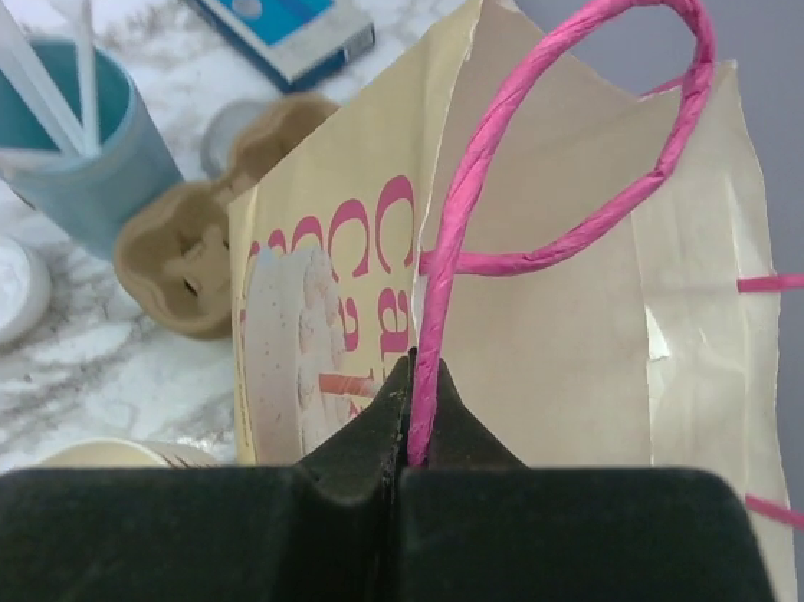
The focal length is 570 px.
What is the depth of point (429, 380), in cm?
12.0
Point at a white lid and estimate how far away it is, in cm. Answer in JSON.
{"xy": [15, 273], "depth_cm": 44.5}
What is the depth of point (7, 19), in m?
0.355
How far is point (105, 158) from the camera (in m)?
0.362
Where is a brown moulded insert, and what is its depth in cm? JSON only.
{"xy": [171, 259], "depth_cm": 45.0}
